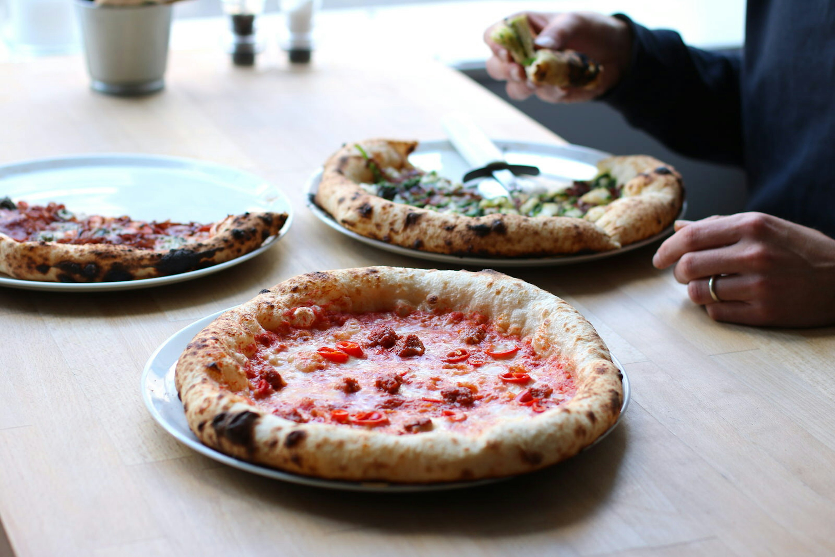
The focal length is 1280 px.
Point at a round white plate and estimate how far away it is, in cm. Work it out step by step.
Position in the image: (179, 427)
Edge pixels: (142, 397), (596, 443)
Apparent size = sqrt((596 - 142)^2 + (443 - 397)^2) = 456 px
Physical size ≈ 28.7 cm
Distance from the camera = focal length * physical size / apparent size = 1280 * 28.7 / 456 = 80.6 cm
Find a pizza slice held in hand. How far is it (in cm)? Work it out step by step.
Position in the image: (545, 57)
Edge pixels: (494, 29), (595, 84)
Apparent size = sqrt((595 - 494)^2 + (84 - 29)^2) = 115 px
Physical size ≈ 10.9 cm
Distance from the camera = focal length * physical size / apparent size = 1280 * 10.9 / 115 = 121.3 cm
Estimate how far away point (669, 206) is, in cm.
108.4
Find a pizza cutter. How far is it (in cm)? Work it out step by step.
Position in the image: (483, 158)
Edge pixels: (444, 116), (514, 191)
Apparent size = sqrt((514 - 444)^2 + (191 - 116)^2) = 103 px
Physical size ≈ 9.7 cm
Distance from the camera = focal length * physical size / apparent size = 1280 * 9.7 / 103 = 120.5 cm
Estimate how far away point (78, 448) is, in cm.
79.1
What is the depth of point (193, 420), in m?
0.77
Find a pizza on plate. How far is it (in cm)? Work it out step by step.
Position in the image: (399, 377)
Edge pixels: (175, 377), (620, 377)
Apparent size = 620 - 175 = 445 px
Physical size ≈ 28.5 cm
Distance from the camera = focal length * physical size / apparent size = 1280 * 28.5 / 445 = 82.0 cm
